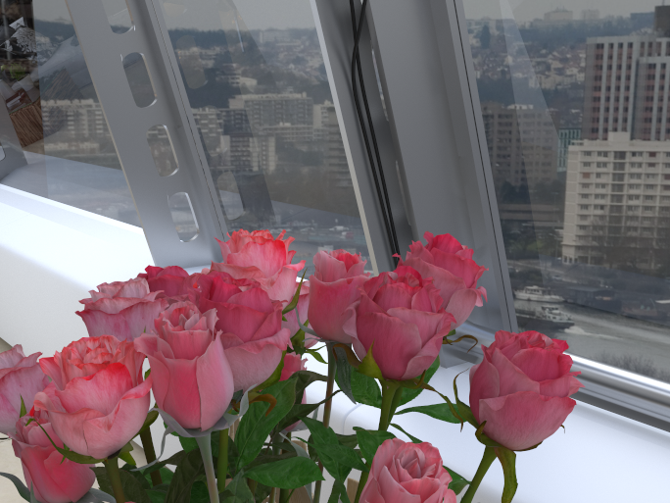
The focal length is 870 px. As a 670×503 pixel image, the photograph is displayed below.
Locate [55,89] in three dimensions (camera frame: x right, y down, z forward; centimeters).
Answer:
(-149, -86, 463)

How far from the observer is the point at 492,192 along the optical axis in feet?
7.65

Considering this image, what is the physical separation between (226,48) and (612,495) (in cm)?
201

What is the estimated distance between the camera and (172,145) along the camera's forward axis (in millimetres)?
3596

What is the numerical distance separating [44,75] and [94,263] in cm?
124

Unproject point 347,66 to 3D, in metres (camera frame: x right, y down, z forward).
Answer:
(0.03, -0.46, 2.17)

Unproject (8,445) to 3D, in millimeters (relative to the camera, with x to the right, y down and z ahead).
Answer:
(-1403, 832, 3670)

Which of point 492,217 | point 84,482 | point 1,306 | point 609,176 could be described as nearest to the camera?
point 84,482

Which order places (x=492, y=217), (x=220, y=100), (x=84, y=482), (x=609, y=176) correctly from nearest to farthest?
(x=84, y=482), (x=609, y=176), (x=492, y=217), (x=220, y=100)

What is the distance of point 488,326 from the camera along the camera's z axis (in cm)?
252

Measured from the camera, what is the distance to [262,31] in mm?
2876

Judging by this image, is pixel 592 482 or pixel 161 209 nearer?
pixel 592 482

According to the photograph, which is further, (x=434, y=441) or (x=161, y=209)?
(x=161, y=209)

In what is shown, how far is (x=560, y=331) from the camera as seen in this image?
7.68 ft

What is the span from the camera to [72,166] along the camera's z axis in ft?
16.1

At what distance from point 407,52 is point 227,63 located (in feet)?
3.68

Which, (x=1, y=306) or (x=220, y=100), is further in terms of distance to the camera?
(x=1, y=306)

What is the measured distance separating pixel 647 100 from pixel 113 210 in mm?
3398

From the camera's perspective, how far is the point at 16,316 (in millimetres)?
4708

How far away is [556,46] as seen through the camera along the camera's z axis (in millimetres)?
1979

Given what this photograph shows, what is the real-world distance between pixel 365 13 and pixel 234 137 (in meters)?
1.30

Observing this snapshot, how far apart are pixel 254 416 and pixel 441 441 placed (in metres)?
1.70

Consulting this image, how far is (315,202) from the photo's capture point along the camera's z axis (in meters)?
3.04
